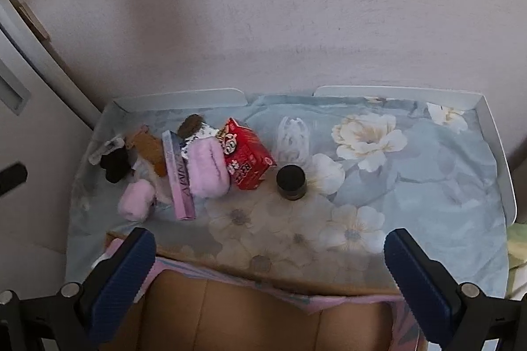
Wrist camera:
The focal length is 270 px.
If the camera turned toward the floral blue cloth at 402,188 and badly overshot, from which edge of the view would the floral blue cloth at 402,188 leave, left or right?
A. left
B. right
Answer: A
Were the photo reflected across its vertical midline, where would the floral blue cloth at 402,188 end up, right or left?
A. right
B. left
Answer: B
